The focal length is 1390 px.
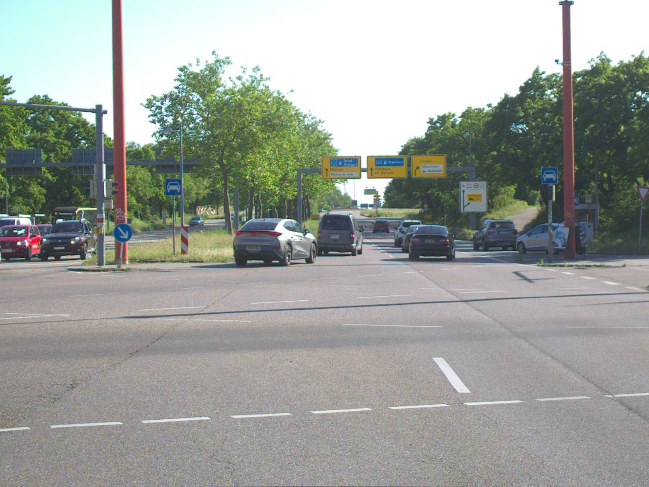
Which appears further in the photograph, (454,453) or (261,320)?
(261,320)

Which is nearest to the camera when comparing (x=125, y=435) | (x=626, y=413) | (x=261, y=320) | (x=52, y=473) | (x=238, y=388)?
(x=52, y=473)

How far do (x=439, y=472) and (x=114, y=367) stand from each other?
21.5 ft

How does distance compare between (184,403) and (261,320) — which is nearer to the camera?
(184,403)

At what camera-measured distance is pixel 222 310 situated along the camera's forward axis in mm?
23338

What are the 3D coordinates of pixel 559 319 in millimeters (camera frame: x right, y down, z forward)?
(3612, 1169, 21381)

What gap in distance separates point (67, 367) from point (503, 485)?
722 cm

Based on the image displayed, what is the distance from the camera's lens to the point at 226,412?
1136cm

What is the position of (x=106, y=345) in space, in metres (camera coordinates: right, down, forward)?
(-2.65, 1.24, 16.93)

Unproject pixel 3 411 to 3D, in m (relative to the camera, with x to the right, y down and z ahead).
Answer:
(-2.64, 1.37, 11.41)

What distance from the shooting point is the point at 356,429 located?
10531 millimetres

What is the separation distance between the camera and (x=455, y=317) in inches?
845

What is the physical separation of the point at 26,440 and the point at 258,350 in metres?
6.70

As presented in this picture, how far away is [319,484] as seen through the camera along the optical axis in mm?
8372

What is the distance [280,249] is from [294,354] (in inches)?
1167

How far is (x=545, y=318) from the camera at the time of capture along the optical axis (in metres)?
21.4

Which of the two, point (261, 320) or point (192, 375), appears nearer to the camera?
point (192, 375)

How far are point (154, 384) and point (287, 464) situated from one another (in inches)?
167

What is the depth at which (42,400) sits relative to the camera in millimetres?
11966

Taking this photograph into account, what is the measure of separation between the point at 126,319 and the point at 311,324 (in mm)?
2991

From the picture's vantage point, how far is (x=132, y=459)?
30.0ft

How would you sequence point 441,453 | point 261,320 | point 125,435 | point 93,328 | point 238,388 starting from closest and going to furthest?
1. point 441,453
2. point 125,435
3. point 238,388
4. point 93,328
5. point 261,320

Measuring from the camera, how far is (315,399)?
1213 centimetres
